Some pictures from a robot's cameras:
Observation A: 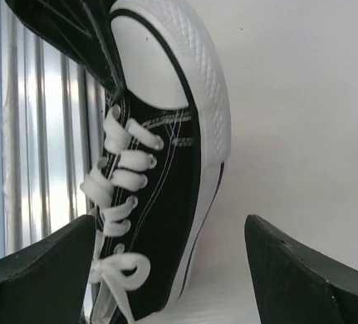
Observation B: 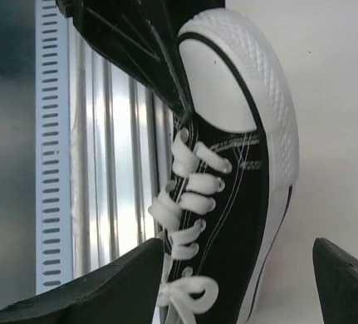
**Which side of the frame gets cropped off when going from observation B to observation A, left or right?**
left

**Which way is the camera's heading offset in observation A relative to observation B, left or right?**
right

